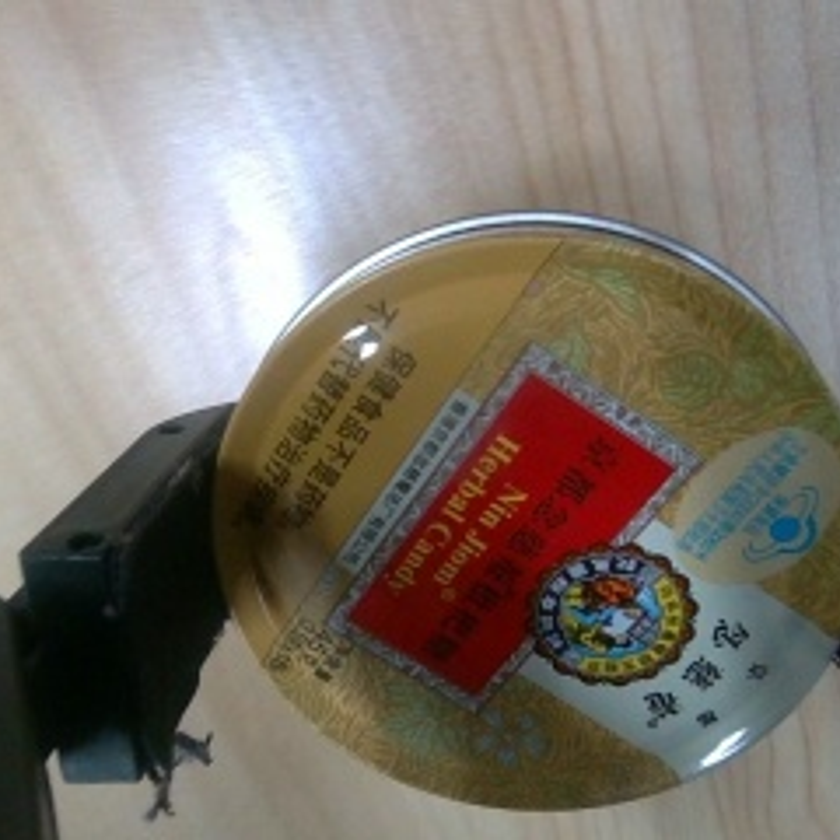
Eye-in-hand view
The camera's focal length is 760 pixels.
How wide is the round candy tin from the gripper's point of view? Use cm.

6.5

